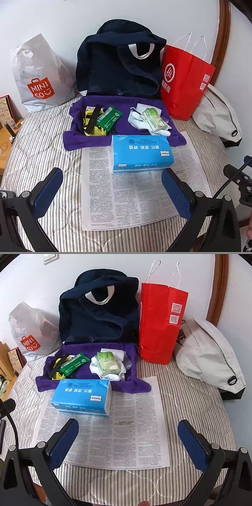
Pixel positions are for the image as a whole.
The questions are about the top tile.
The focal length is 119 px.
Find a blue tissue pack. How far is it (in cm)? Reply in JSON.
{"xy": [141, 153], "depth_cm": 27.3}
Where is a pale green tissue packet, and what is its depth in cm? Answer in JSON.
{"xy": [155, 120], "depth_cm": 33.4}
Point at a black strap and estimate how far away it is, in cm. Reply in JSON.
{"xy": [93, 120], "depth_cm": 35.5}
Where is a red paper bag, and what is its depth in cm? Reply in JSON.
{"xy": [184, 81], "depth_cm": 33.2}
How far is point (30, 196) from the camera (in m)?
0.060
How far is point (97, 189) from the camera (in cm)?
26.6
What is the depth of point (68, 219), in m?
0.210
